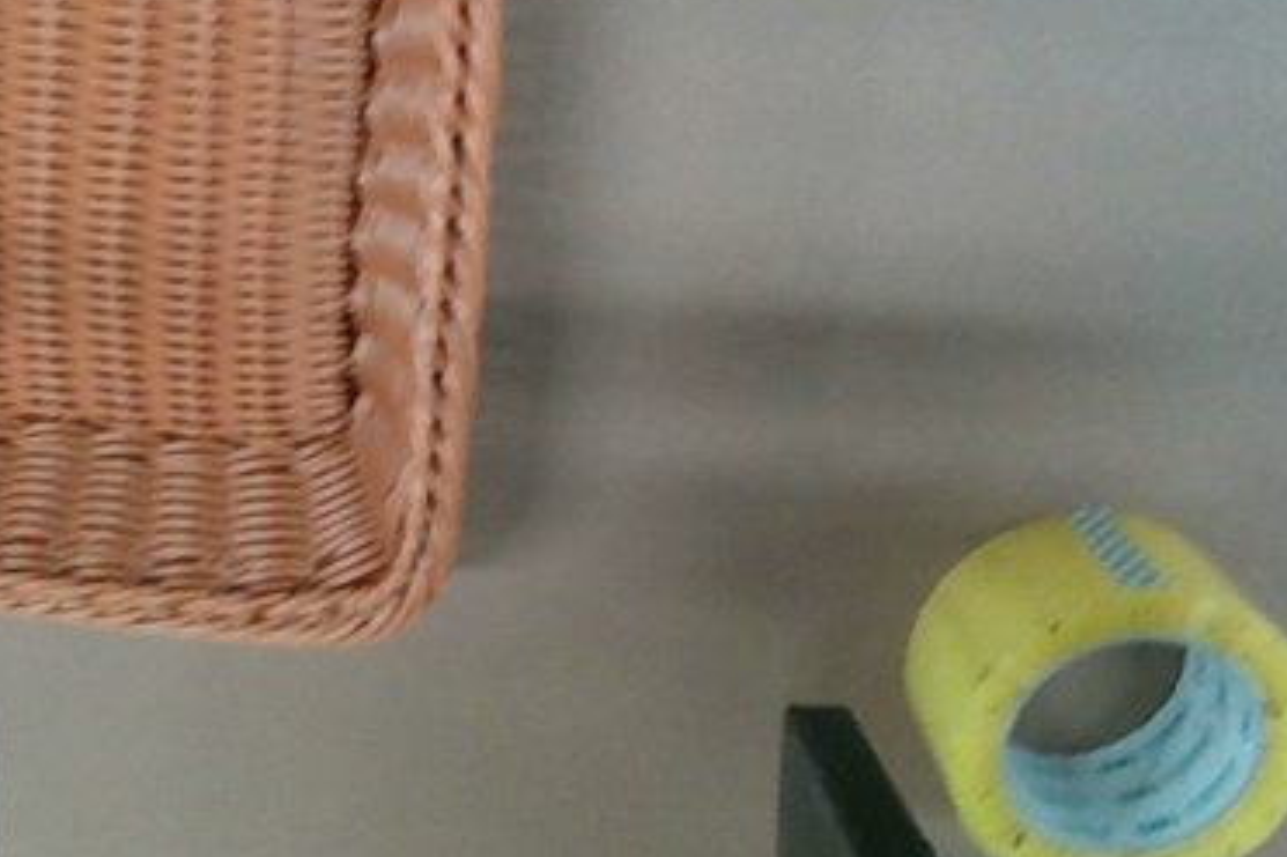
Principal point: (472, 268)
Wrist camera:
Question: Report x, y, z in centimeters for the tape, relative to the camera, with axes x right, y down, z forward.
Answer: (21.9, 17.5, 43.1)

